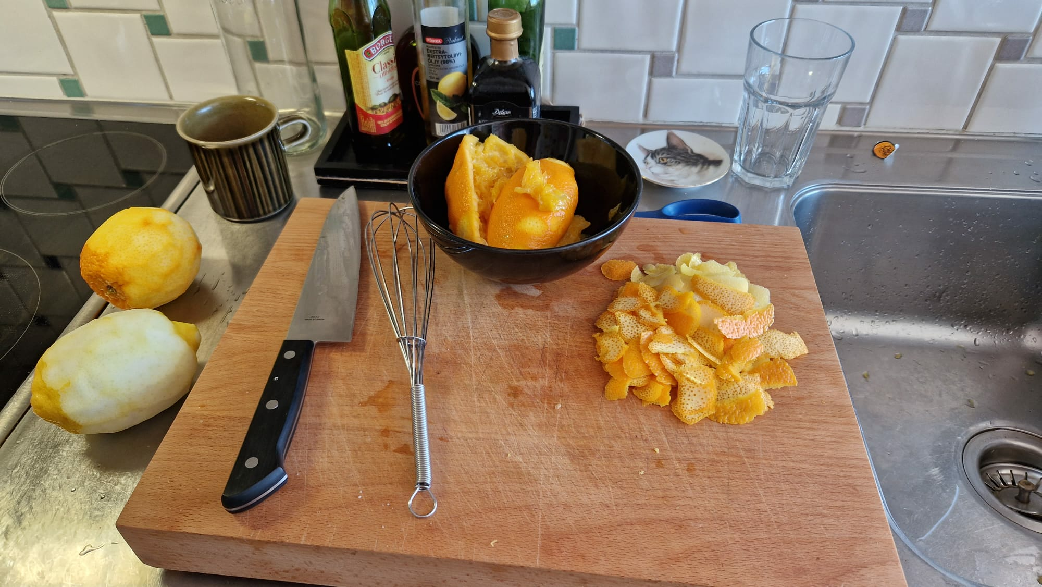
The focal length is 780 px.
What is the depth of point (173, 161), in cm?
73.1
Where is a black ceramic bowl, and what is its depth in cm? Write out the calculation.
Location: (537, 142)
Opposite edges: (414, 206), (640, 187)
Size in the image = √((640 - 414)² + (206 - 187)²) = 227 px
True size ≈ 15.8 cm
Distance from the camera = focal length × true size / size in the image = 780 × 15.8 / 227 = 54.3 cm
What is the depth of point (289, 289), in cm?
54.2
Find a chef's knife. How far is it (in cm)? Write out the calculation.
Location: (296, 356)
Opposite edges: (239, 510), (352, 187)
Size in the image = √((352 - 239)² + (510 - 187)²) = 342 px
True size ≈ 21.6 cm
Distance from the camera = focal length × true size / size in the image = 780 × 21.6 / 342 = 49.3 cm
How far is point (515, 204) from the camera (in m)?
0.511
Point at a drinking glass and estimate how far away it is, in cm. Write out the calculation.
Location: (785, 96)
Opposite edges: (756, 183), (810, 21)
Size in the image = √((810 - 756)² + (183 - 21)²) = 171 px
True size ≈ 14.5 cm
Distance from the camera = focal length × true size / size in the image = 780 × 14.5 / 171 = 66.1 cm
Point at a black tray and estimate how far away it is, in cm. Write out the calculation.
Location: (383, 174)
Opposite edges: (314, 174), (579, 118)
Size in the image = √((579 - 314)² + (174 - 118)²) = 271 px
True size ≈ 23.3 cm
Distance from the camera = focal length × true size / size in the image = 780 × 23.3 / 271 = 67.1 cm
